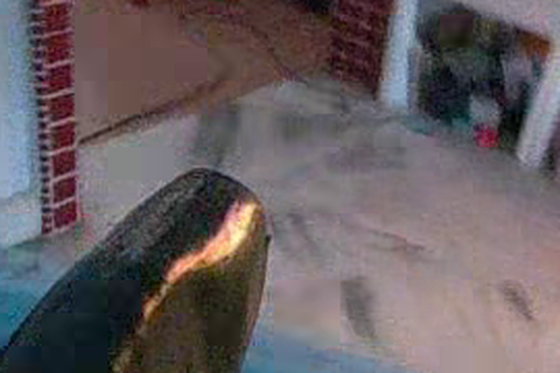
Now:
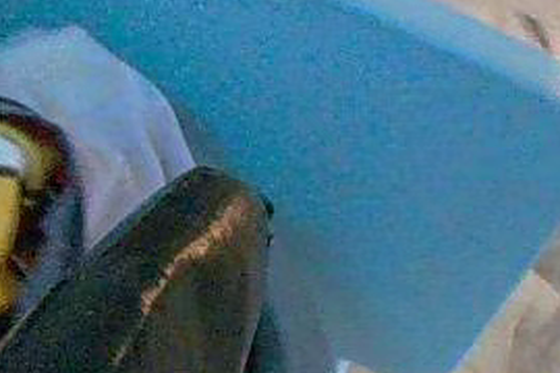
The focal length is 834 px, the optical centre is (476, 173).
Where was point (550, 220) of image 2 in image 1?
out of view
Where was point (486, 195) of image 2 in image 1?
out of view
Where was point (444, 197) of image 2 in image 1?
out of view
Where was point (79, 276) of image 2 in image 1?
on the gripper
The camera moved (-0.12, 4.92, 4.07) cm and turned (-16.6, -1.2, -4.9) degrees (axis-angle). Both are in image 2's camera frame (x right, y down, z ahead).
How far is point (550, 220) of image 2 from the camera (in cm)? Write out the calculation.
Same point in image 1: out of view, so can't triangulate
Depth ≈ 32.6 cm
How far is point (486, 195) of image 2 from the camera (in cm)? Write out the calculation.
Same point in image 1: out of view, so can't triangulate
Depth ≈ 32.8 cm
